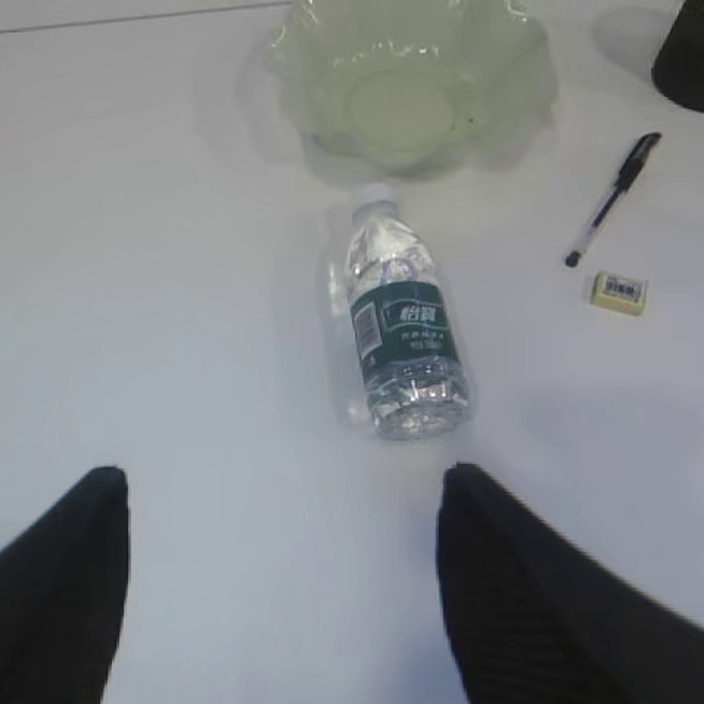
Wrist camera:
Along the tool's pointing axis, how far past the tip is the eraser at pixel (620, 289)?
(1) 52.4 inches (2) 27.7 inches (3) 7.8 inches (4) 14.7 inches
4
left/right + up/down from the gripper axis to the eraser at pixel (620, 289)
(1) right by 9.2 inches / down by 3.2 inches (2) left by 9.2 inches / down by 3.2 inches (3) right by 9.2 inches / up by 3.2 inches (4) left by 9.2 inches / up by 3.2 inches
1
